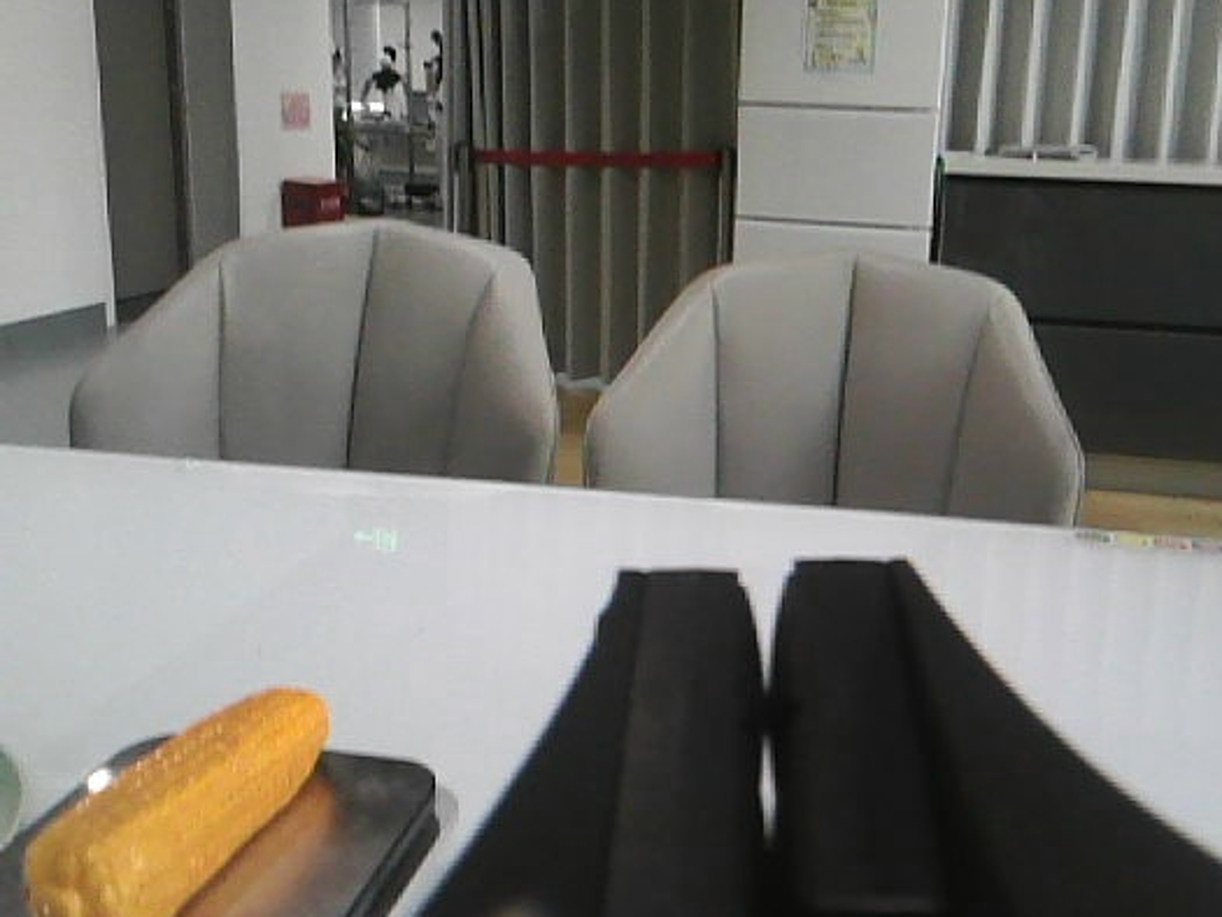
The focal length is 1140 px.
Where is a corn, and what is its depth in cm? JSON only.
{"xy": [143, 841], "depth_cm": 36.8}
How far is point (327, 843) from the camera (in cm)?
42.3
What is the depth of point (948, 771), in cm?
7.9
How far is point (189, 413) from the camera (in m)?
1.172
